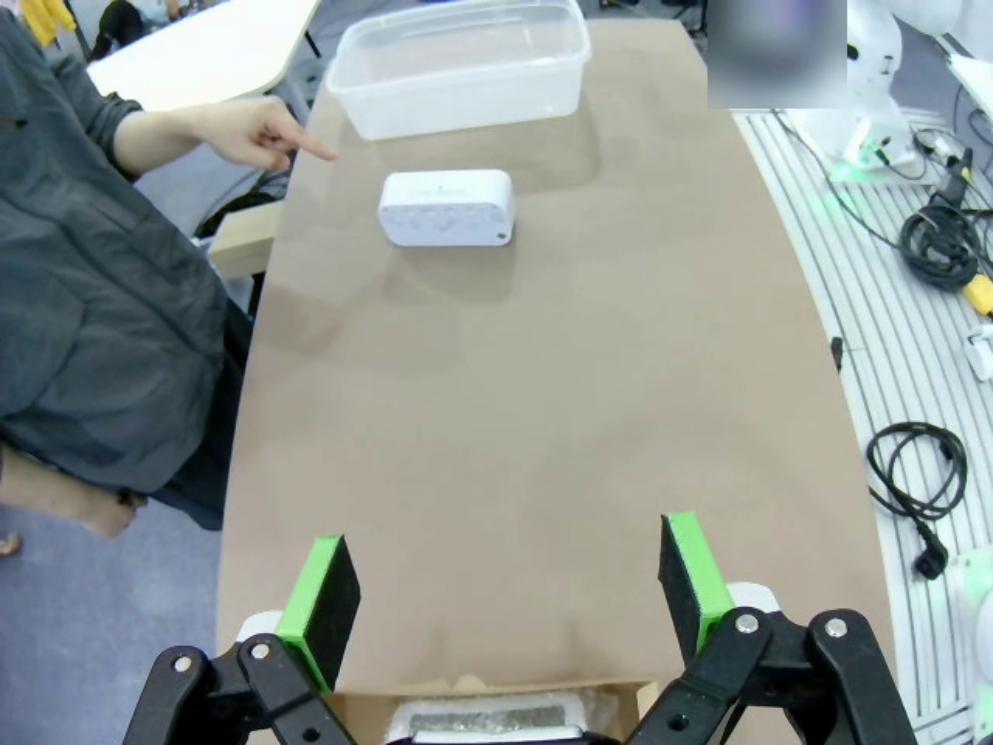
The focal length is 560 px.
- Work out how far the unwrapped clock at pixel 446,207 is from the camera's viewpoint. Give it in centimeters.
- 53.7 cm
